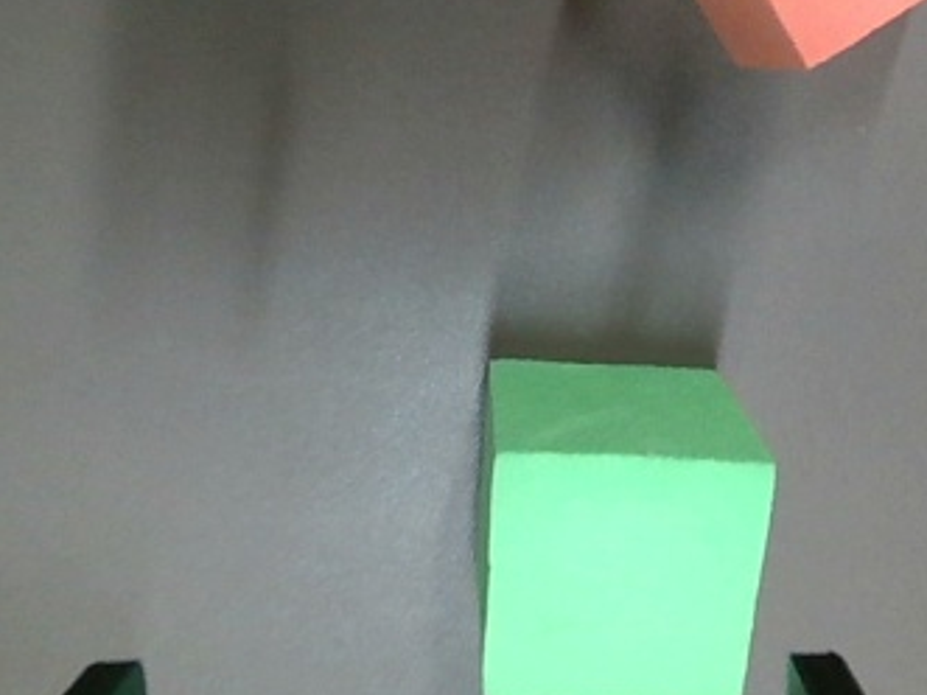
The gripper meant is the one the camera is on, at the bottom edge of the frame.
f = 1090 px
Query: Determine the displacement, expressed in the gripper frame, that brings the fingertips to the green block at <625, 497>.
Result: 3.0 centimeters right, 0.5 centimeters up and 6.9 centimeters forward.
